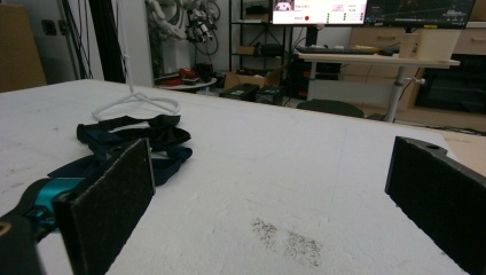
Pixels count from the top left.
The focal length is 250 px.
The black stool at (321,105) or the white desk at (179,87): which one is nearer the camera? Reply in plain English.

The black stool is closer.

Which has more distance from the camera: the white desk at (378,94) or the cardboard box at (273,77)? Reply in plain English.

My answer is the cardboard box.

